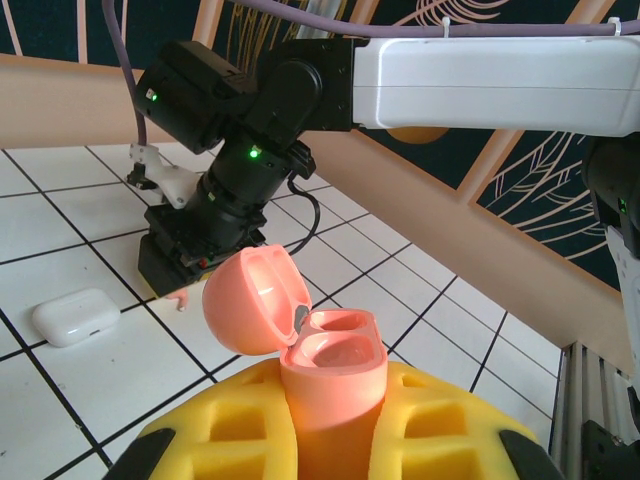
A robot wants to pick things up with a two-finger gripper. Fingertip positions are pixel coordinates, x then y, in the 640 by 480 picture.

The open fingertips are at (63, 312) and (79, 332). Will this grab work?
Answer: No

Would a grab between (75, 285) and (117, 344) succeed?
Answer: Yes

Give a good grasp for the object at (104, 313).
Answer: [[17, 324], [126, 310]]

